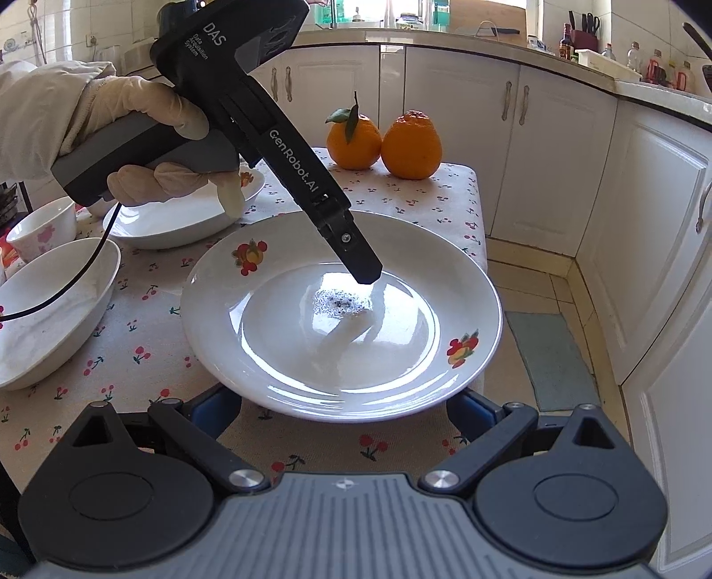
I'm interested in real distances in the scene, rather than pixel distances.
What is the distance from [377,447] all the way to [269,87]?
1.315m

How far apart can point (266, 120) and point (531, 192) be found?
1178 mm

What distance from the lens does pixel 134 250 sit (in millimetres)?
283

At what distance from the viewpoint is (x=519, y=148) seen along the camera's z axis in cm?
92.7

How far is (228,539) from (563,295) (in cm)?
134.4

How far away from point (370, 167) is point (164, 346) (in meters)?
0.372

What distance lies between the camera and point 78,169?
13.5 cm

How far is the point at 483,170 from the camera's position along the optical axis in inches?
40.60

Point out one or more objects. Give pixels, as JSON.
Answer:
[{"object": "small floral bowl", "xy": [45, 230]}, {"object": "large white bowl", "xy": [49, 312]}]

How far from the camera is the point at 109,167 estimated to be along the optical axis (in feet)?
0.467

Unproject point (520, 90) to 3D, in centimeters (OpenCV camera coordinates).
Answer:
(56.9, -69.7, 79.4)

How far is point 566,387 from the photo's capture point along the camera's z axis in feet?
2.528

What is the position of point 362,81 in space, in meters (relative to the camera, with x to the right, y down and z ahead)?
(0.059, -0.775, 0.955)

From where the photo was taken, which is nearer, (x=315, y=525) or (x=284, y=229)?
(x=315, y=525)

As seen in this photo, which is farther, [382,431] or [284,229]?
[284,229]

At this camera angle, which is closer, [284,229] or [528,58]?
[284,229]

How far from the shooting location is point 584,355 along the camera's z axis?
2.789 ft

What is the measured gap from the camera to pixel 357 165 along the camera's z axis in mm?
420
